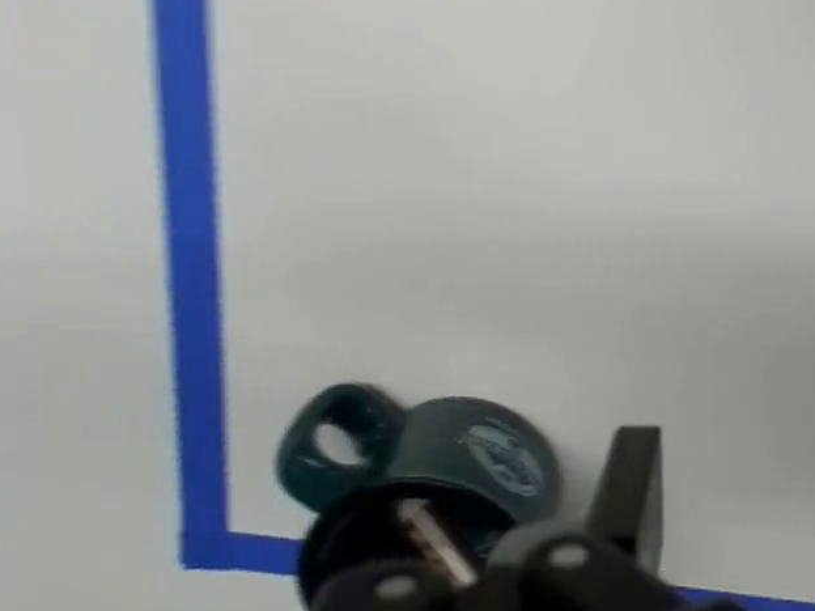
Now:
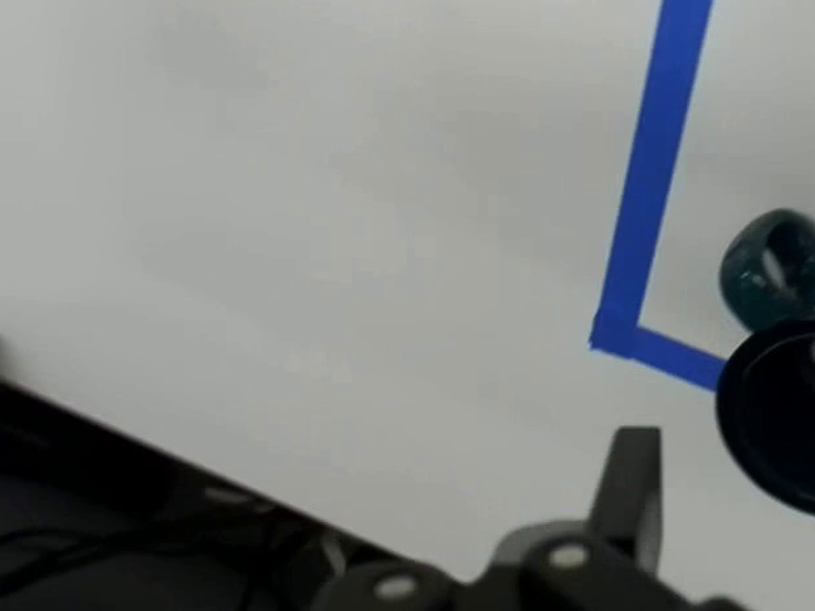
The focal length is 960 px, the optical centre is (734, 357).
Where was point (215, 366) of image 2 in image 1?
out of view
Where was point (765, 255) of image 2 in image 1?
[322, 434]
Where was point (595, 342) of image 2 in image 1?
[188, 560]
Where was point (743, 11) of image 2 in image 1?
[255, 205]
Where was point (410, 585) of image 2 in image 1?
on the gripper
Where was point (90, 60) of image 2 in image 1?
out of view
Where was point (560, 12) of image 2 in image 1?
[59, 234]
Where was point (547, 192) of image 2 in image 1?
[91, 417]
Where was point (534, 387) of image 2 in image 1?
out of view
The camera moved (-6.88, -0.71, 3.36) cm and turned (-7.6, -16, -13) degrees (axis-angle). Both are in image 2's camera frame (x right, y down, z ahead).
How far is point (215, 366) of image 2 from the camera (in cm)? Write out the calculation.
Match in image 1: out of view, so can't triangulate
Estimated depth: about 65.0 cm
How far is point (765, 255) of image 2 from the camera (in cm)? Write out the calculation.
Match in image 1: (322, 434)
Lens distortion: small
Without the rotation = (322, 434) rotated by (7.6, 16, 13) degrees = (617, 247)
Shift in x = 617 - 765 = -148 px
Pixels from centre = 617 - 734 = -117 px
Depth = (focal length * move right - pixels from centre * move ahead) / shift = (960 * (-6.88) - (-117) * 3.36) / (-148) = (-6604.8 - (-393.12)) / (-148) = -6211.68 / (-148) = 42.0 cm
